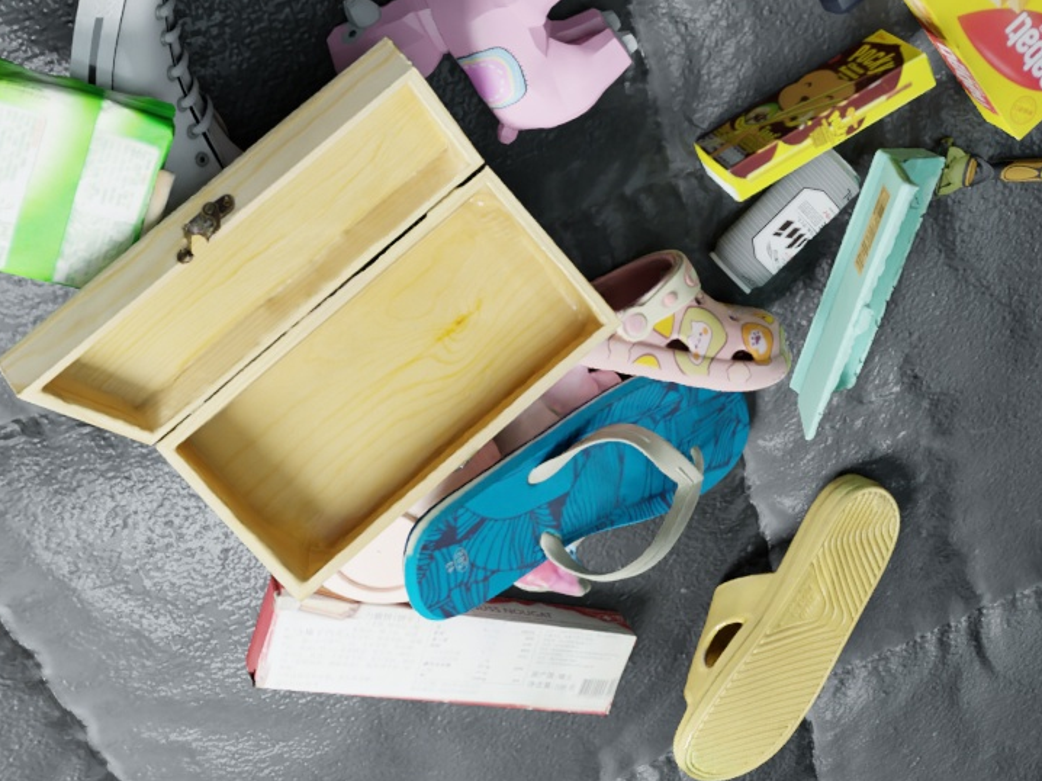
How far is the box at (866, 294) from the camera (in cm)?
90.1
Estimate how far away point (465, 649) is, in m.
0.94
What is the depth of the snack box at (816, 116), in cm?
85.4
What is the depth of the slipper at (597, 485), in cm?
87.3
